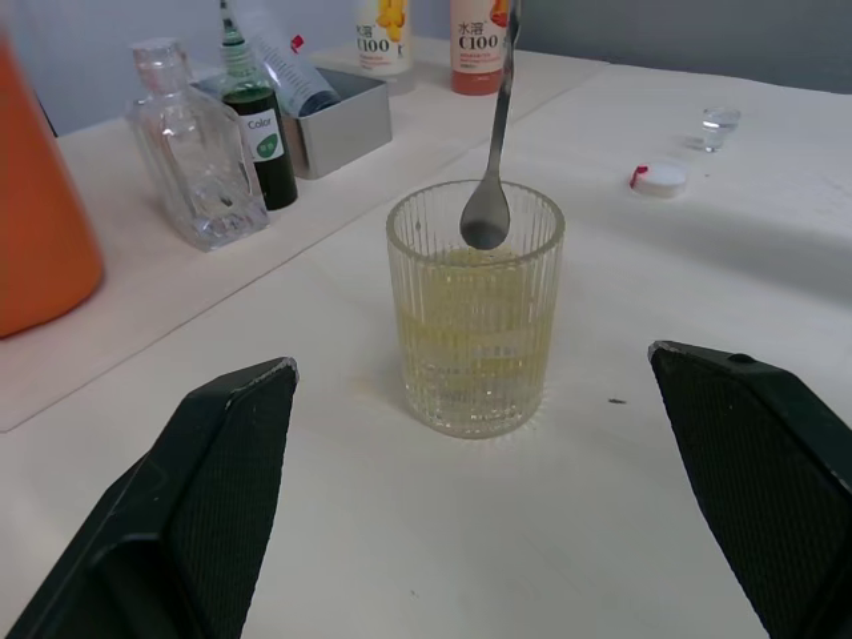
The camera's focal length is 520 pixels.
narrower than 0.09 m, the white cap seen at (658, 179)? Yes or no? yes
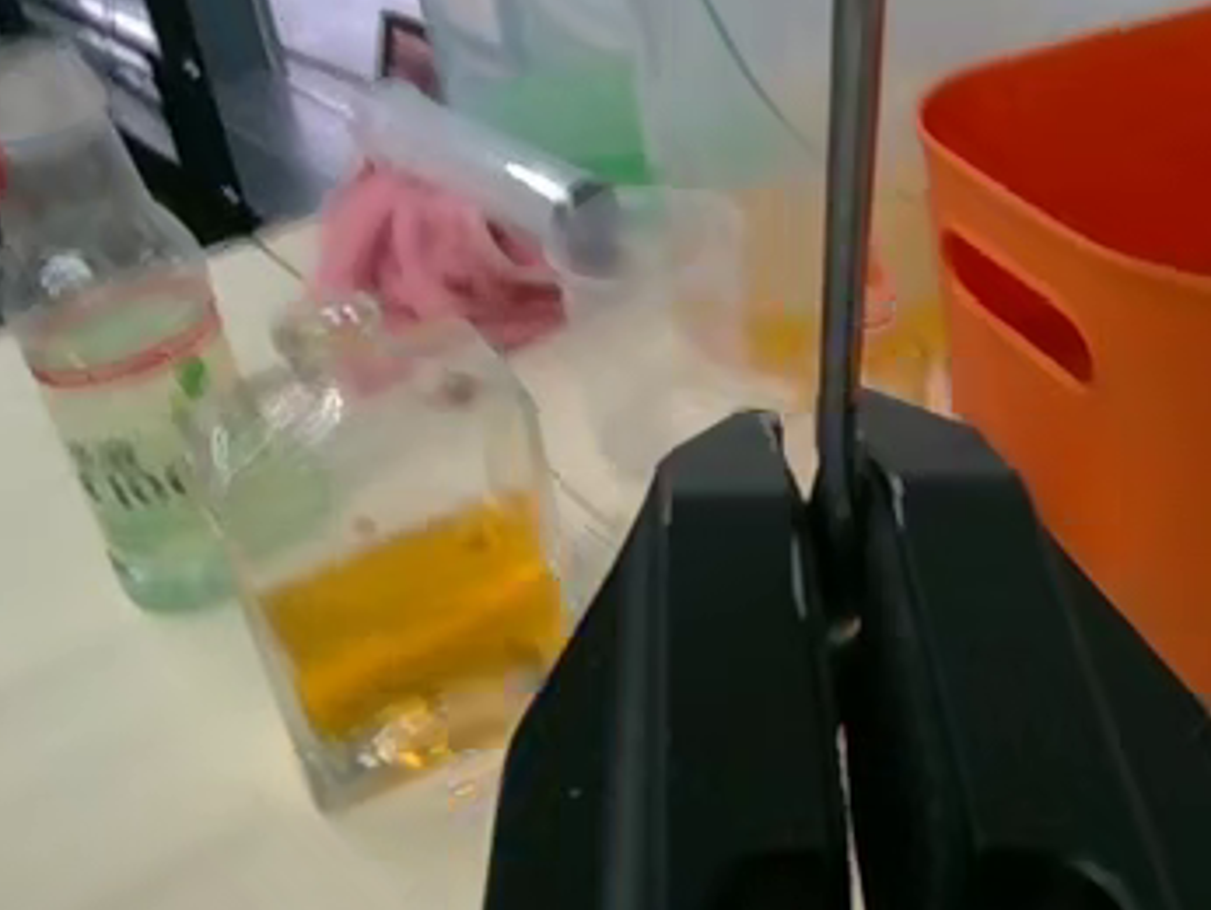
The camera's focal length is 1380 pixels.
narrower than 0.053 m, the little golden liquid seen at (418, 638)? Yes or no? no
